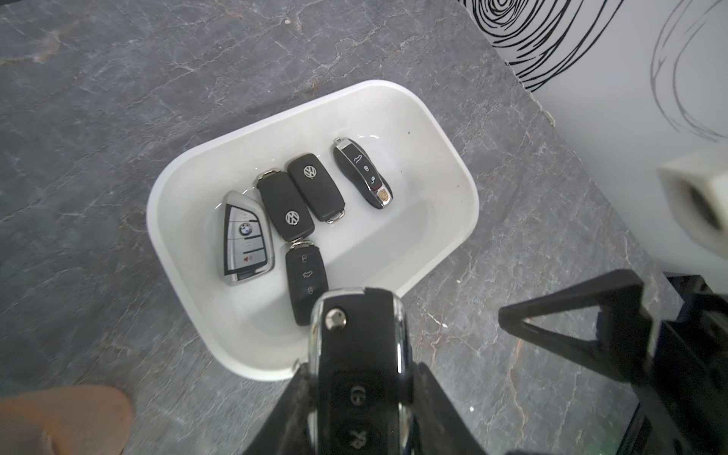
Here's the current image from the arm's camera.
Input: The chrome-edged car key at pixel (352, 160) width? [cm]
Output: I'd say 2.8 centimeters.
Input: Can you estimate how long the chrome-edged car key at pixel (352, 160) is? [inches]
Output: Roughly 3.4 inches at its longest.
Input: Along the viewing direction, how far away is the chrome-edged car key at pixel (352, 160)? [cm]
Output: 26.1 centimeters or so.
